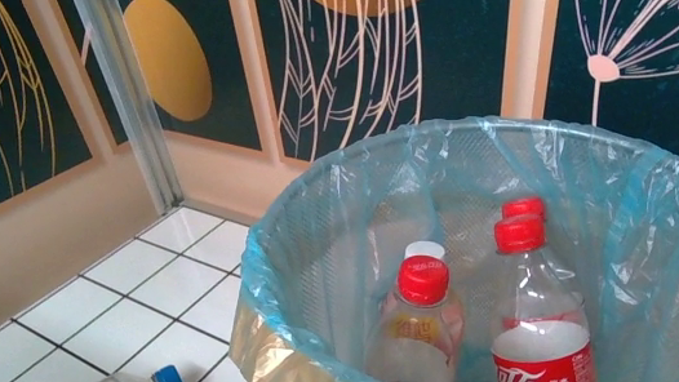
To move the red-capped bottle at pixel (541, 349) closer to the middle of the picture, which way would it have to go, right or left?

left

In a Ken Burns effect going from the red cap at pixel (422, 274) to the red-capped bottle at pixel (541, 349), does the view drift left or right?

right

